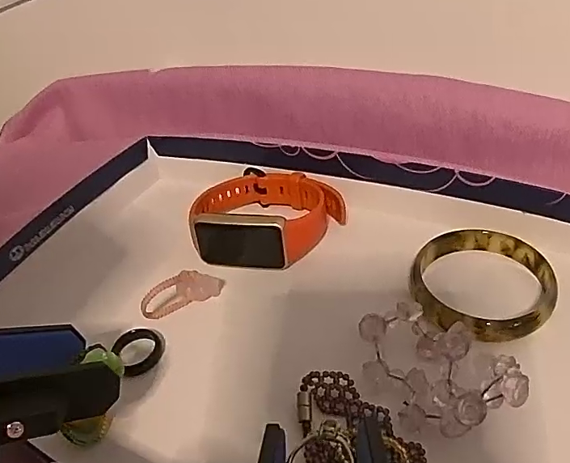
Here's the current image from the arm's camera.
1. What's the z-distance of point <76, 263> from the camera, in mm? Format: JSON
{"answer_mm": 252}
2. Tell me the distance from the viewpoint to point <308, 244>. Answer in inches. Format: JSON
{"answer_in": 8.8}
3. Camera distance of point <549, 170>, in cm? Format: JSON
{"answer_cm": 25.8}
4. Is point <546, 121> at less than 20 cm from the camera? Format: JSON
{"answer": false}
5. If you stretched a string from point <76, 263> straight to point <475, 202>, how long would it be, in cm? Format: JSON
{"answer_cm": 20.5}
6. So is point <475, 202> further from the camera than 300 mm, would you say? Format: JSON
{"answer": false}
